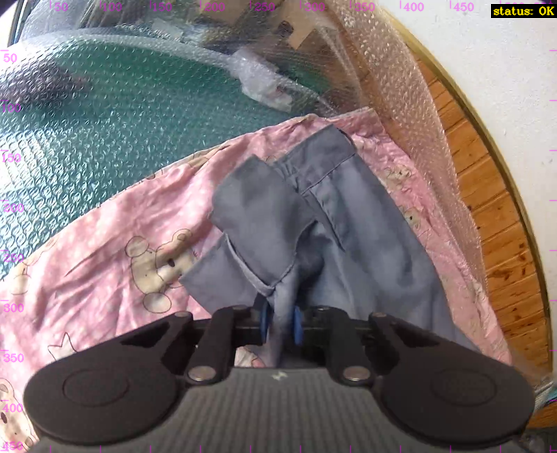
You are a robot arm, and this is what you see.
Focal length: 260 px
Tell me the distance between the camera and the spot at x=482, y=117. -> That's 34.6cm.
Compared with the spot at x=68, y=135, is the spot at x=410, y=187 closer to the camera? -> No
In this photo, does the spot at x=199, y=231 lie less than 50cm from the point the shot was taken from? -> Yes
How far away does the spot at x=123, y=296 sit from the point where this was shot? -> About 15.4cm.
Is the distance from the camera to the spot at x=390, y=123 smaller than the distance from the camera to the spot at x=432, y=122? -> No
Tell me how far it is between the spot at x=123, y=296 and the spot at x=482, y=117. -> About 60.4cm, straight-line.
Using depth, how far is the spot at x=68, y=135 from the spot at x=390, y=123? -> Best guess: 48.7cm.
